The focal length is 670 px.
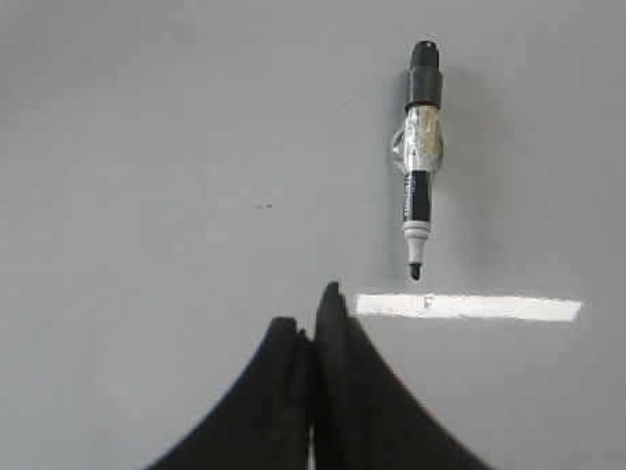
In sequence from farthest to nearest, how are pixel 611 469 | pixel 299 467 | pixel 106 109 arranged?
pixel 106 109, pixel 611 469, pixel 299 467

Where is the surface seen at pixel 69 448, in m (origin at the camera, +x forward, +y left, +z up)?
(0.359, 0.127, -0.111)

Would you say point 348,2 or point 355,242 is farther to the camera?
point 348,2

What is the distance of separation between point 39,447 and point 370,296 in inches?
7.52

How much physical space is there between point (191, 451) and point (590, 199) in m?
0.35

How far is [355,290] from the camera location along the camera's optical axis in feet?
1.23

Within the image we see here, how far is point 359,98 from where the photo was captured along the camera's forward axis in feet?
1.30

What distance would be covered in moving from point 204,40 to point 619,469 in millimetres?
331

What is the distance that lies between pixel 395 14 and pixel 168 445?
27.8 centimetres

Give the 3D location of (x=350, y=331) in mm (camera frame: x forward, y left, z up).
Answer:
(118, -6, -17)

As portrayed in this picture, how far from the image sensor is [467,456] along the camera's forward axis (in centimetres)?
7.9

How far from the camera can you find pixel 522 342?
0.37 meters

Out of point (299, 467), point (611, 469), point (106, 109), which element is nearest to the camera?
point (299, 467)

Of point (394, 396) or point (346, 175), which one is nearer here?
point (394, 396)

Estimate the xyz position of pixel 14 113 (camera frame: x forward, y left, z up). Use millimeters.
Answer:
(392, 173, 71)

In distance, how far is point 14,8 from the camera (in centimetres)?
40.4

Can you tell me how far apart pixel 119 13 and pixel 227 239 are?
0.15 meters

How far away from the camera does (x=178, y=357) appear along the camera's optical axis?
14.48 inches

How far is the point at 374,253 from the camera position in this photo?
0.38m

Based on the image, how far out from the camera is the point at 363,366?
0.10 m

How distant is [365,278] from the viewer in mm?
376

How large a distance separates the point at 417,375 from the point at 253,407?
0.945 ft

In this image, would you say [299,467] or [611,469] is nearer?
[299,467]
